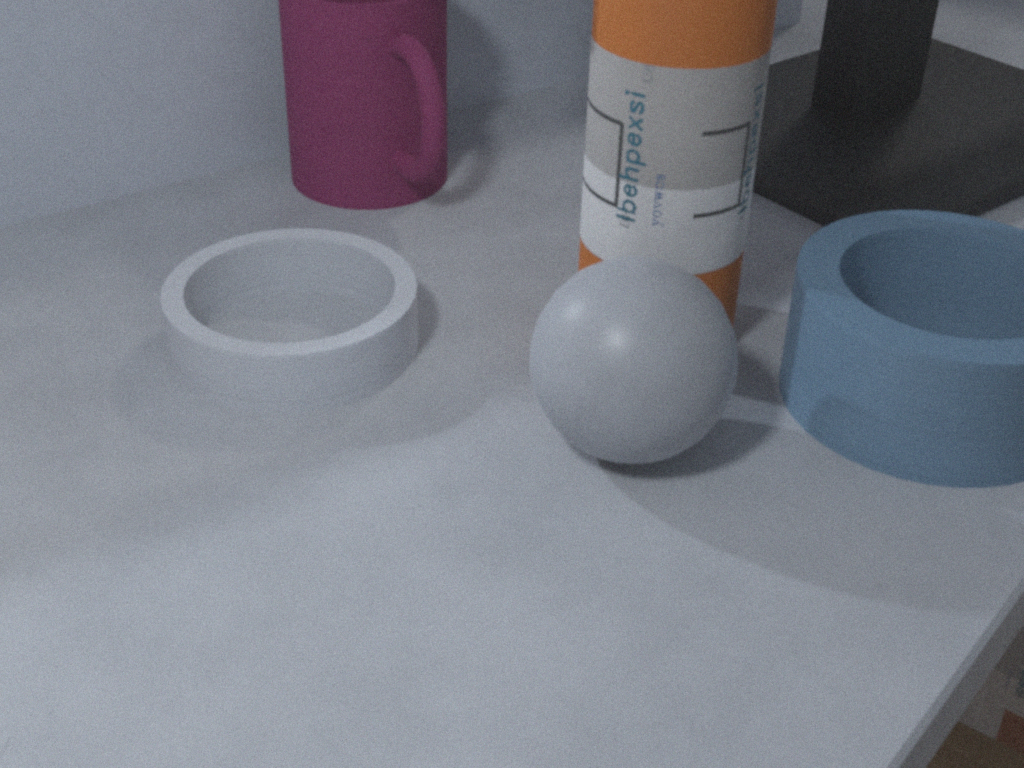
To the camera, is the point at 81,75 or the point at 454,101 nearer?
the point at 81,75

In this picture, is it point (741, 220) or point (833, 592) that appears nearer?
point (833, 592)

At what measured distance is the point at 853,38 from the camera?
63.8 cm

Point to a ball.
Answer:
(633, 359)

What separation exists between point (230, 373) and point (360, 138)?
0.157 meters

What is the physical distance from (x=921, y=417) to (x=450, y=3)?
1.119ft

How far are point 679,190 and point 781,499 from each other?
0.352 ft

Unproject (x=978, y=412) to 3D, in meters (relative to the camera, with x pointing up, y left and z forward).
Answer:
(-0.009, -0.146, 0.417)

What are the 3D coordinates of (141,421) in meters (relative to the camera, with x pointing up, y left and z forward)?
(-0.013, 0.126, 0.454)

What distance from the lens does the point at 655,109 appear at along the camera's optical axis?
43.1cm

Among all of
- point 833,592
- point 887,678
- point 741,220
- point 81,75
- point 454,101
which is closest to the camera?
point 887,678

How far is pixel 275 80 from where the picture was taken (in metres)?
0.613

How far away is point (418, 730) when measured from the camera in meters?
0.344

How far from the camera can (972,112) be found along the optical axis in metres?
0.671

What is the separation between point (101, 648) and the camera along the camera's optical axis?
36.6 centimetres

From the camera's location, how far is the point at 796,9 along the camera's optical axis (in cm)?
80.3

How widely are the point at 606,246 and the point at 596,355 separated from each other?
0.078 meters

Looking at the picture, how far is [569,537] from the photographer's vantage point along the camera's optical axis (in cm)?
40.9
